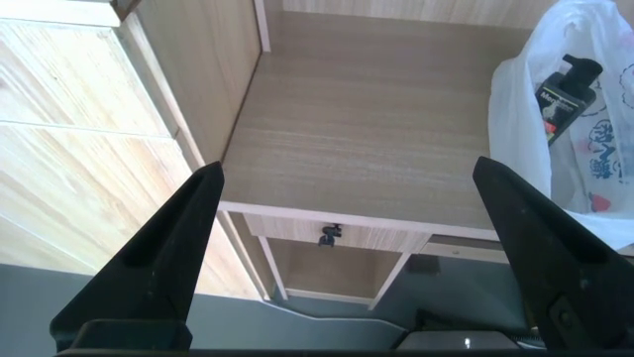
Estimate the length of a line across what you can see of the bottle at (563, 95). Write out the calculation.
True size: about 6.3 cm
Edge pixels: (545, 80), (583, 112)
Size in pixels = sqrt((583 - 545)^2 + (112 - 80)^2) = 50 px
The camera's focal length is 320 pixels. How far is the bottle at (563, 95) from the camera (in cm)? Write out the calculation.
Depth = focal length * true size / size in pixels = 320 * 6.3 / 50 = 40.3 cm
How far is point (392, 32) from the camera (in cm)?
65.1
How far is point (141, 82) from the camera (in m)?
0.28
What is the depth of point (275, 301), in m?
1.05
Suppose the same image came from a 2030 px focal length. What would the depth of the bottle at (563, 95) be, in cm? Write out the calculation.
Depth = focal length * true size / size in pixels = 2030 * 6.3 / 50 = 255.8 cm
